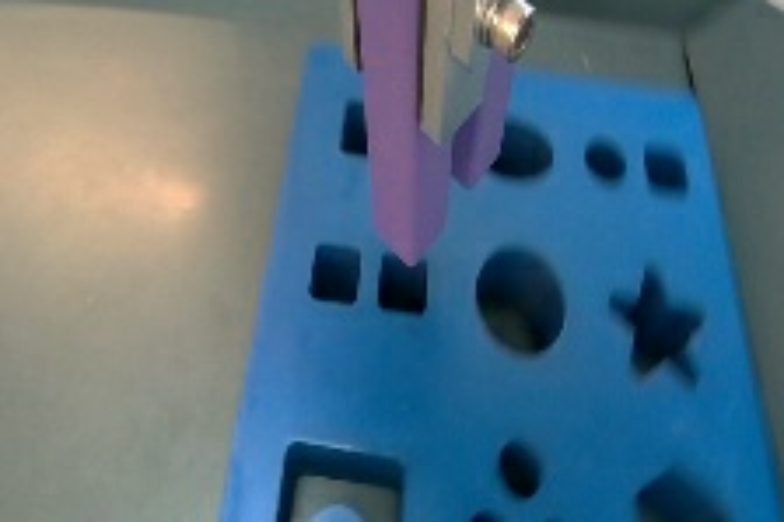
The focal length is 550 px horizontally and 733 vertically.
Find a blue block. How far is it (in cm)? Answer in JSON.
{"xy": [551, 422], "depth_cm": 23.8}
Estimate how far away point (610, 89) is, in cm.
31.7
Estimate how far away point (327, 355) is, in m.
0.25
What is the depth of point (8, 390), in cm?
28.4
